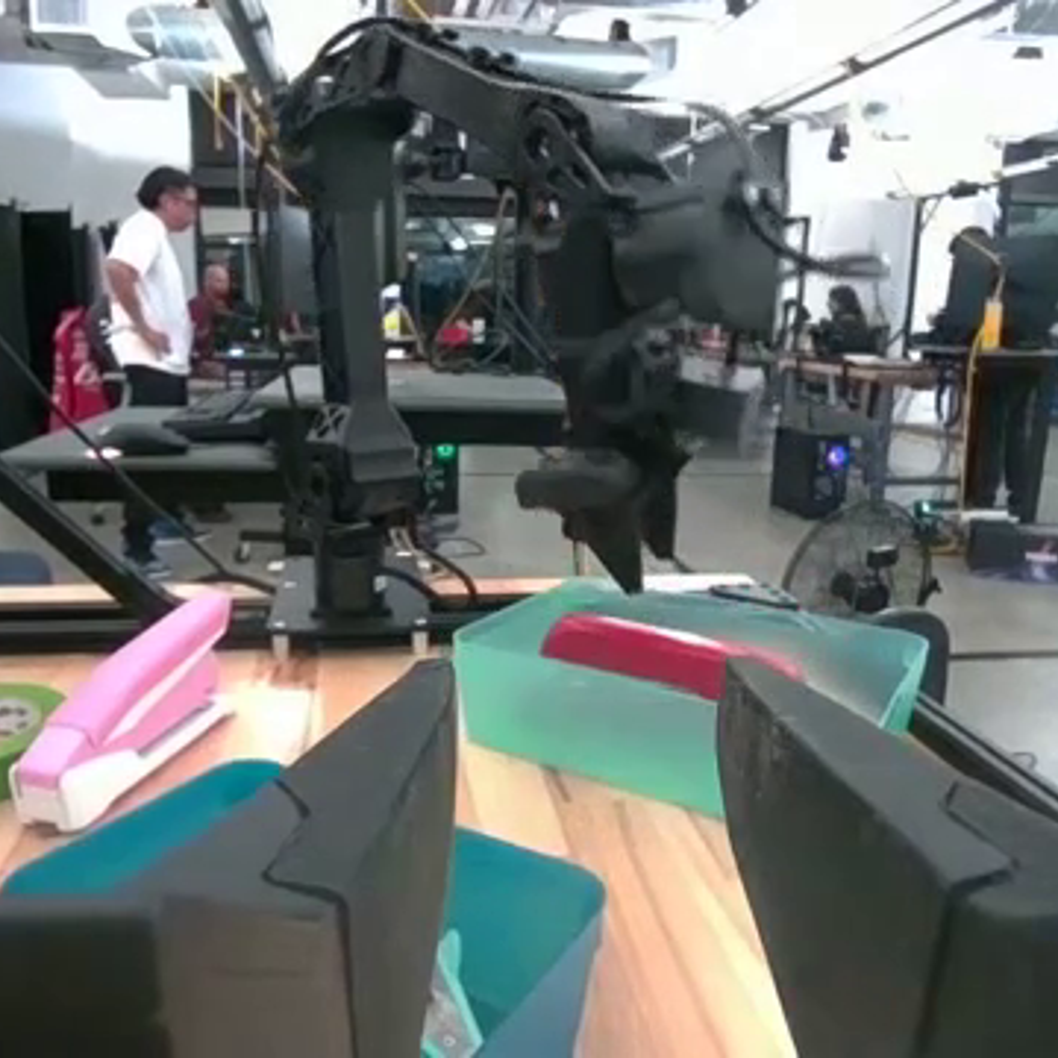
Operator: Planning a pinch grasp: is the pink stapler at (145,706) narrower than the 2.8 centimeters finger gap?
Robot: No.
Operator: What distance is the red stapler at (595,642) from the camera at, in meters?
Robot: Approx. 0.593 meters.
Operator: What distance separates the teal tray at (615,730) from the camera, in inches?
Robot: Approx. 21.0 inches.
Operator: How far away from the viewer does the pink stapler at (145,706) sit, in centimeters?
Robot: Approx. 53.0 centimeters.
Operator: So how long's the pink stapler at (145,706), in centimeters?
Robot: Approx. 14.5 centimeters.
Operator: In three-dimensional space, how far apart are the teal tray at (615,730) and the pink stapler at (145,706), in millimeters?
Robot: Approx. 264 millimeters.
